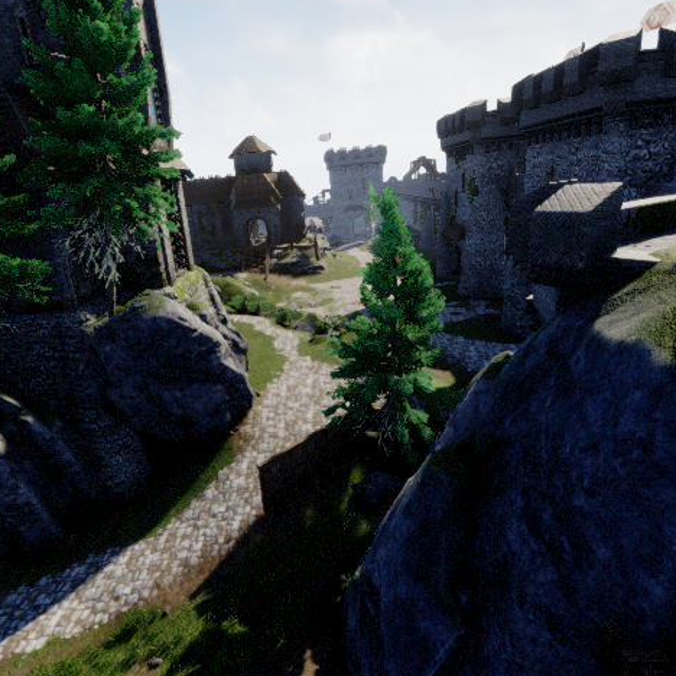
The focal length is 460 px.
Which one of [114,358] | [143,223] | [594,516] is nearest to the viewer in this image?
[594,516]

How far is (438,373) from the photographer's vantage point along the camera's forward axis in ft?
96.1

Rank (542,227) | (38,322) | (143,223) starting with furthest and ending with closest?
(38,322)
(143,223)
(542,227)

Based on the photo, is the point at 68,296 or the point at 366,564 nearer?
the point at 366,564

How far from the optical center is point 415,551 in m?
11.2

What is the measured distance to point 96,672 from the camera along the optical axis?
41.7 ft

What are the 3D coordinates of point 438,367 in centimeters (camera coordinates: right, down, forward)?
(620, 184, 3006)

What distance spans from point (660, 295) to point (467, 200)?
4028 centimetres

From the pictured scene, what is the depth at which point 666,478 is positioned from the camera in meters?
7.22

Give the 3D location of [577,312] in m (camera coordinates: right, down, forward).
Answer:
(5.13, -0.57, 10.57)

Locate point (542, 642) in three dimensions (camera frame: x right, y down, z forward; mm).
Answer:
(3456, 5212, 8448)

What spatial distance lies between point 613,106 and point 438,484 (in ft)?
72.0

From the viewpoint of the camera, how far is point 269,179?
196 feet

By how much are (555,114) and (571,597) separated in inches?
1103

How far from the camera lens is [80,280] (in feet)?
63.9

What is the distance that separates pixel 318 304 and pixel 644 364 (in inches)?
1515

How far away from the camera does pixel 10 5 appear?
17.6 m

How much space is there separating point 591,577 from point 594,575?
0.20 ft

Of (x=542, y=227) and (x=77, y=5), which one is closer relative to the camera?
(x=542, y=227)

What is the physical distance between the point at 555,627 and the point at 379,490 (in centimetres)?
1075

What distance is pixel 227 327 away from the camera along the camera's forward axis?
23.7 m

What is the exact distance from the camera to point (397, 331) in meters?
18.4

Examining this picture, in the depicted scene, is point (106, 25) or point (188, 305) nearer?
point (106, 25)
